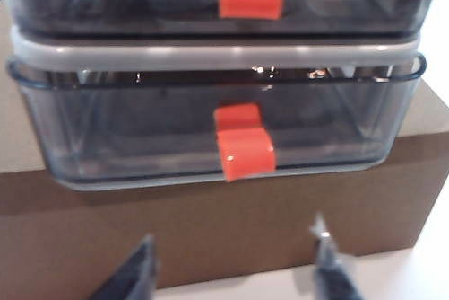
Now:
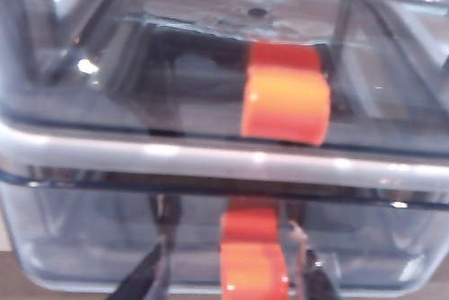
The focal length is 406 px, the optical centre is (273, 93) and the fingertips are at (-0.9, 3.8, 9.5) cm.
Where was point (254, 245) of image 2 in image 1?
[243, 129]
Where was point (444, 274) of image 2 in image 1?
[404, 156]
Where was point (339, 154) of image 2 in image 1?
[298, 41]
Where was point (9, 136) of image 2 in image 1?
[33, 48]
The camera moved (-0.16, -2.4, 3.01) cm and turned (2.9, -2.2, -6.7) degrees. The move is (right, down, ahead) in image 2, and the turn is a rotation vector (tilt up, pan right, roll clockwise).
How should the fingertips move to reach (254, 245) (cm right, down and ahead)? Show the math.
Match in image 1: (243, 129)
Lens distortion: small
With the camera's turn undone = (243, 129) rotated by (-2.9, 2.2, 6.7) degrees = (253, 147)
Parallax in y = 147 - 245 = -98 px
Pixels from centre = 147 - 93 = 54 px
Depth = (focal length × move down - pixels from centre × move ahead) / parallax = (406 × (-2.4) - 54 × 3.01) / (-98) = (-974.4 - 162.54) / (-98) = -1136.94 / (-98) = 11.6 cm
Right of the camera = (x - centre x) × depth / focal length = (254 - 273) × 11.6 / 406 = -0.5 cm
Down from the camera = (y - centre y) × depth / focal length = (245 - 93) × 11.6 / 406 = 4.3 cm
From the fingertips = (right, down, depth) - fingertips = (-0.5, 4.3, 11.6) - (-0.9, 3.8, 9.5) = (0.4, 0.5, 2.1) cm
Between the fingers? no
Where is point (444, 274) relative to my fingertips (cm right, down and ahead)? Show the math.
Match in image 1: (404, 156)
Lens distortion: small
With the camera's turn undone = (404, 156) rotated by (-2.9, 2.2, 6.7) degrees = (413, 194)
Parallax in y = 194 - 274 = -80 px
Pixels from centre = 194 - 93 = 101 px
Depth = (focal length × move down - pixels from centre × move ahead) / parallax = (406 × (-2.4) - 101 × 3.01) / (-80) = (-974.4 - 304.01) / (-80) = -1278.41 / (-80) = 16.0 cm
Right of the camera = (x - centre x) × depth / focal length = (444 - 273) × 16.0 / 406 = 6.7 cm
Down from the camera = (y - centre y) × depth / focal length = (274 - 93) × 16.0 / 406 = 7.1 cm
From the fingertips = (right, down, depth) - fingertips = (6.7, 7.1, 16.0) - (-0.9, 3.8, 9.5) = (7.6, 3.3, 6.5) cm
Between the fingers? no
